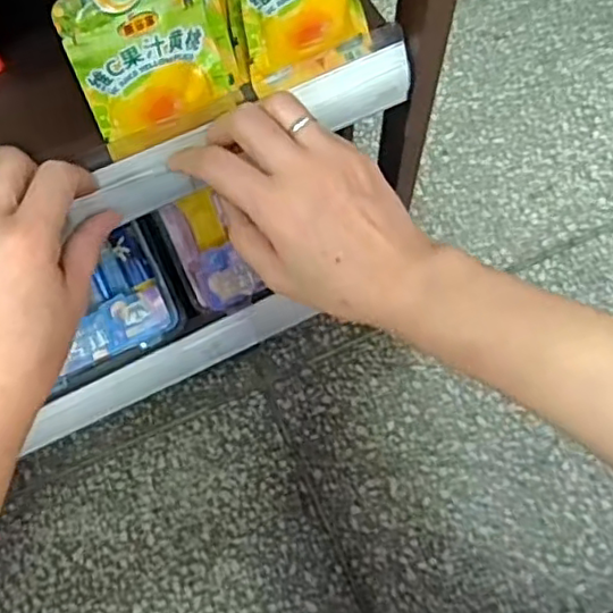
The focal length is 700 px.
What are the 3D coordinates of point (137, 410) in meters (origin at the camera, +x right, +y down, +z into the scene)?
(-0.170, 0.099, 0.705)

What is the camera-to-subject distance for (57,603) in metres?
0.652

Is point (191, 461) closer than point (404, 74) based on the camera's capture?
No

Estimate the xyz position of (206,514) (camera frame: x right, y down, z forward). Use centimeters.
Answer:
(-9.7, 18.7, 67.6)

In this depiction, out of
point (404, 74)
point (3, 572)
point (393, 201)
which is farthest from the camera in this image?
point (3, 572)

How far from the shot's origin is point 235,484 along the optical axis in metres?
0.684

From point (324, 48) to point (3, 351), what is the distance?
241 millimetres

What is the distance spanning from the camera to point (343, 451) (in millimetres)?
700

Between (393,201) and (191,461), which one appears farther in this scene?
(191,461)

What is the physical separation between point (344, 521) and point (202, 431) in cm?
15.4

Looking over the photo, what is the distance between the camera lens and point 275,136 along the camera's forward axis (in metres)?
0.349

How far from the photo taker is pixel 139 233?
23.20 inches

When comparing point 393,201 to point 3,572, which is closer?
point 393,201

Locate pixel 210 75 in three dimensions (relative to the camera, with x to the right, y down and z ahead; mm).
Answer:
(-54, -130, 375)

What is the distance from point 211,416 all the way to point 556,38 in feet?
1.999

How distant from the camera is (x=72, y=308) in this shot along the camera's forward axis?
0.334 m

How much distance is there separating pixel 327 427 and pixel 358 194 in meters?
0.388

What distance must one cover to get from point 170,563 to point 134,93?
460 mm

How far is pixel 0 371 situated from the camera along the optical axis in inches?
12.16

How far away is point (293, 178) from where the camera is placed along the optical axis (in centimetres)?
34.5

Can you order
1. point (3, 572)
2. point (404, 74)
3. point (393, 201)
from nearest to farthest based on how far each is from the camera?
point (393, 201)
point (404, 74)
point (3, 572)

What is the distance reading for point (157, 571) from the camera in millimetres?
660

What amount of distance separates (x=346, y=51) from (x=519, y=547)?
0.480 m
